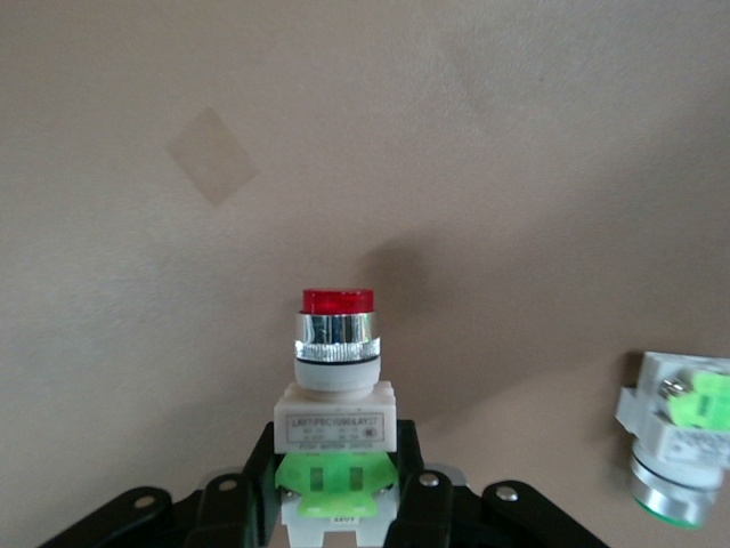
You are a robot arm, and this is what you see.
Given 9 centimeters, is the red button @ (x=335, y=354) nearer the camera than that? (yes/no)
No.

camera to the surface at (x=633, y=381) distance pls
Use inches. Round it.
Looks like 7 inches.

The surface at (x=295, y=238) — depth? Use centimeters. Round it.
I'd estimate 17 centimeters.

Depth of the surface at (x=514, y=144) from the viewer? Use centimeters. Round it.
16 centimeters from the camera.

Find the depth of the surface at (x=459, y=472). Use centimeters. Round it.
It's about 19 centimeters away.

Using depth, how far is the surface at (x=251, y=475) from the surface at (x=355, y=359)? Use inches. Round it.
Close to 2 inches.

